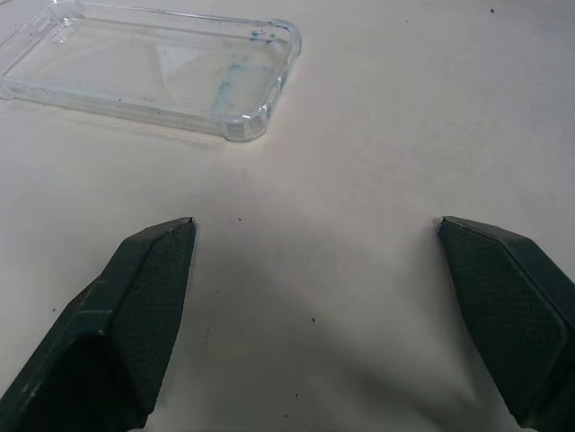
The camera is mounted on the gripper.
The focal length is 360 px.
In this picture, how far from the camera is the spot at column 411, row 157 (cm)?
11.8 centimetres.
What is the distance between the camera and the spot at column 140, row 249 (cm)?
7.0 centimetres.
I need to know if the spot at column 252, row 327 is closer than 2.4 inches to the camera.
No.
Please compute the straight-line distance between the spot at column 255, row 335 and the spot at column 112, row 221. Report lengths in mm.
58 millimetres.
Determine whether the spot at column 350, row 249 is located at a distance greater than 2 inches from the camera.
Yes.
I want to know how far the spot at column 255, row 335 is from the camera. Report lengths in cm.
9.1 centimetres.
